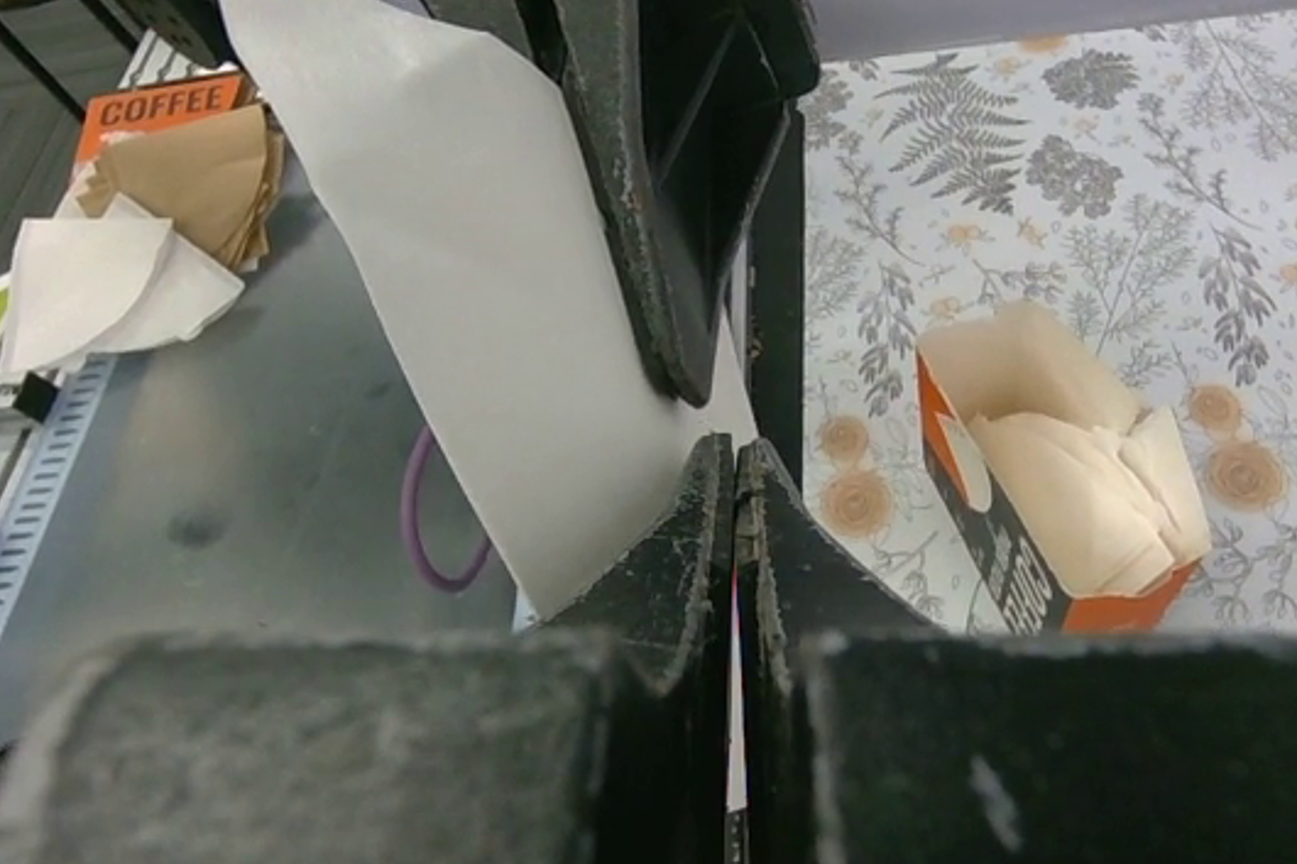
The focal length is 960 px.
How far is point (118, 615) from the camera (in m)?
0.57
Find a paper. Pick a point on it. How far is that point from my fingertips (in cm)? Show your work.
Where the fingertips would meet: at (733, 462), depth: about 14.9 cm
Paper: at (79, 270), depth: about 67.3 cm
Ahead = object depth - fingertip depth = 67.3 - 14.9 = 52.4 cm
Right of the fingertips: about -47.1 cm
Down from the fingertips: about -7.3 cm
Distance = sqrt(ahead^2 + right^2 + down^2) = sqrt(52.4^2 + (-47.1)^2 + (-7.3)^2) = 70.8 cm
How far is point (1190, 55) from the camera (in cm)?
65.6
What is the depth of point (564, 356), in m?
0.13
